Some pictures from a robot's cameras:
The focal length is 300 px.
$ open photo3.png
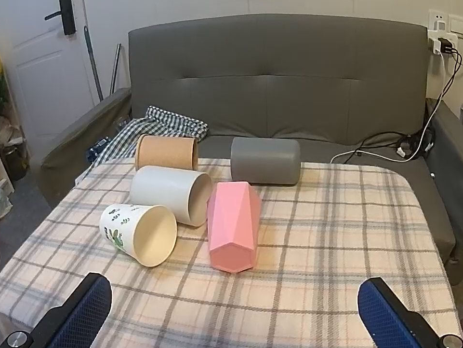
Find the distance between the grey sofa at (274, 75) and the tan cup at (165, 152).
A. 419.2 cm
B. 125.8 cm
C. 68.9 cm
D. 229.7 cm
C

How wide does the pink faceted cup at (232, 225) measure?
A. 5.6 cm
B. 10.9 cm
A

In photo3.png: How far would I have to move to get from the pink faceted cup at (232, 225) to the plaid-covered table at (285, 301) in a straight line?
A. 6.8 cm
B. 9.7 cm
B

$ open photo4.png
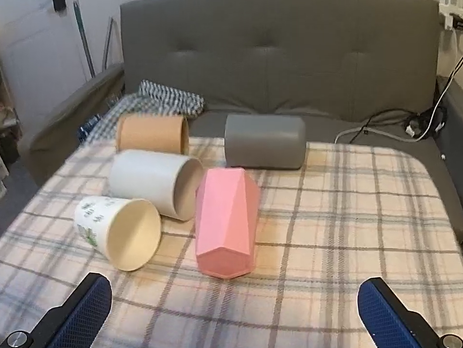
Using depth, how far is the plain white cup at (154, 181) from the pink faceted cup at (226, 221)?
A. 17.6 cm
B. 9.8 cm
B

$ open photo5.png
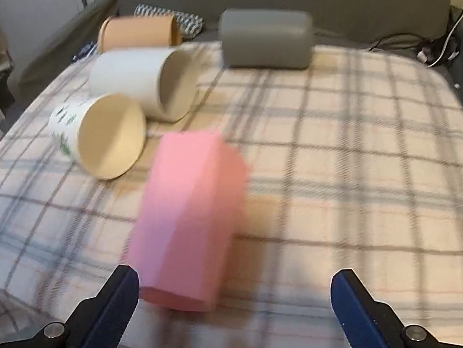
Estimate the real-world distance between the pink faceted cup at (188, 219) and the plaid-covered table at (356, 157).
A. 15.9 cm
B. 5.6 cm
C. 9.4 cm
A

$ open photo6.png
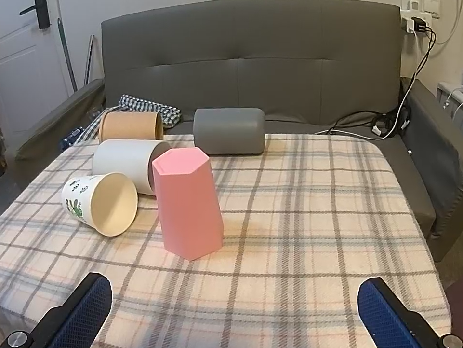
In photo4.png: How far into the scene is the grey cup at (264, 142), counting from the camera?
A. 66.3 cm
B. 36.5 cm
B

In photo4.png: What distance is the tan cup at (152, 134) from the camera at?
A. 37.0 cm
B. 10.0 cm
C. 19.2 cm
A

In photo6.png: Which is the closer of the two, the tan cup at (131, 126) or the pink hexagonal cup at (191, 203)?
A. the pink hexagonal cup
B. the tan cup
A

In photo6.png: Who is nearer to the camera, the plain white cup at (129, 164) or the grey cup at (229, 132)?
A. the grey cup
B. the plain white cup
B

